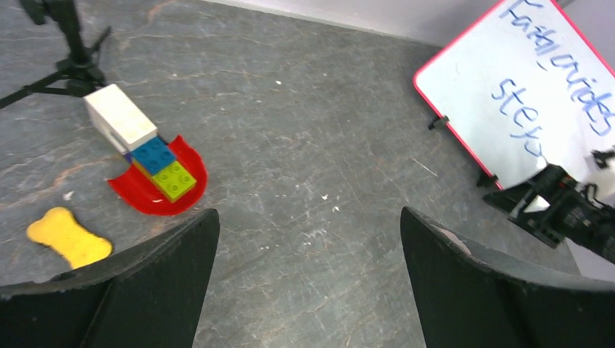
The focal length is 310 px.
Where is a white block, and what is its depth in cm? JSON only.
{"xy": [120, 121], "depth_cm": 31.2}
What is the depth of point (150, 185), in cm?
35.1
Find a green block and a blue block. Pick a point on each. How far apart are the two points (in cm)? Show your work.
Green block: pixel (173, 180), depth ≈ 34.2 cm
Blue block: pixel (154, 156), depth ≈ 33.4 cm
Offset across the image ≈ 3.1 cm
Depth offset = 34.2 − 33.4 = 0.8 cm
Straight-line distance = √(offset across the image² + depth offset²) = √(3.1² + 0.8²) = 3.2 cm
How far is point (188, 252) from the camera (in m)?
0.111
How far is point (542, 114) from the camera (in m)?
0.611
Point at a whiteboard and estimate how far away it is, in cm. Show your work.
Location: (518, 81)
Opposite edges: (471, 27), (591, 172)
Apparent span = √((591 − 471)² + (172 − 27)²) = 188 px
Real span ≈ 37.1 cm
Distance = focal length × real span / apparent span = 310 × 37.1 / 188 = 61.2 cm
